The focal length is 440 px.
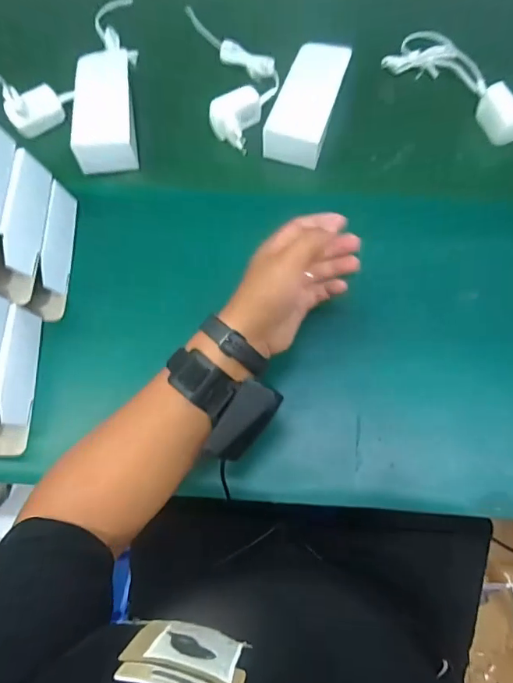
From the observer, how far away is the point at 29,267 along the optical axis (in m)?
0.465

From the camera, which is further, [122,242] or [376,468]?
[122,242]

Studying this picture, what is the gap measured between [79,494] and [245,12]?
690 mm

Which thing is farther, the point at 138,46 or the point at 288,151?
the point at 138,46

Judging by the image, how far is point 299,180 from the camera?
0.557 m

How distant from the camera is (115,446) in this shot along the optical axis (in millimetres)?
359

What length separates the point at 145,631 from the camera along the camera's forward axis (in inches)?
10.32

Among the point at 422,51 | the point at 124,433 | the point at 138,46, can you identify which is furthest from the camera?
the point at 138,46

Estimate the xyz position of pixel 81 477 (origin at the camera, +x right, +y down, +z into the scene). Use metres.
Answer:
(-0.135, 0.106, 0.345)

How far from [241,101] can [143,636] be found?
0.540 m

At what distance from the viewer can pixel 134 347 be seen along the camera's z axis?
648 mm

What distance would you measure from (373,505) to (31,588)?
0.284 m

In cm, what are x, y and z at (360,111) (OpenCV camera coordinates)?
(13.0, -28.3, 56.5)

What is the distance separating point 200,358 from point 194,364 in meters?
0.010

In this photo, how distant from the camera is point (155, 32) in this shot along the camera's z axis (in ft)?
2.141

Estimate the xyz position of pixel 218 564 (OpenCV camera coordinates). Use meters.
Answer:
(-0.042, 0.252, 0.487)

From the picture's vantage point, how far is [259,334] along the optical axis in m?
0.365

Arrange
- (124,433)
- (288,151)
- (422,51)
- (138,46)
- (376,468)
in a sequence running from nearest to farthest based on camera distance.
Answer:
(124,433) → (376,468) → (288,151) → (422,51) → (138,46)

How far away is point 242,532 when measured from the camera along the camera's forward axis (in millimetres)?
504

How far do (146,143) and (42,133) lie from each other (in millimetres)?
130

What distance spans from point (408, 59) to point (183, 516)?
2.043ft

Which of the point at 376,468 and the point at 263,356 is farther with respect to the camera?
the point at 376,468

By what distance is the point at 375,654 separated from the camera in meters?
0.359
